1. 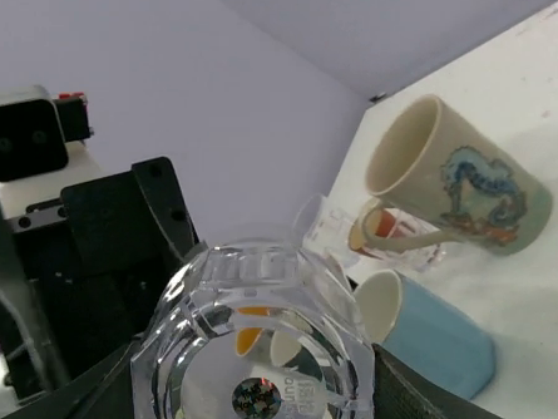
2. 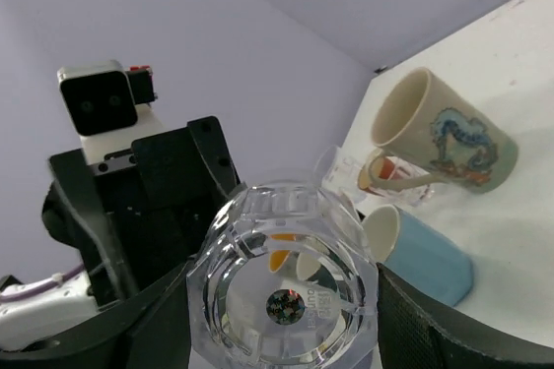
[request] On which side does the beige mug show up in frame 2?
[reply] right
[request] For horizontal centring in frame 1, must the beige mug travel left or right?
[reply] left
